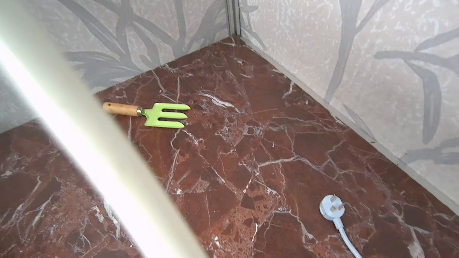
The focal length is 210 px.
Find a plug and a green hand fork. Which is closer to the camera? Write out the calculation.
Plug: at (331, 205), depth ≈ 33.9 cm
Green hand fork: at (154, 114), depth ≈ 48.0 cm
Comparison: 33.9 < 48.0
Answer: plug
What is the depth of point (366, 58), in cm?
38.7
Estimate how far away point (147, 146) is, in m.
0.440
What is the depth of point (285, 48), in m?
0.552
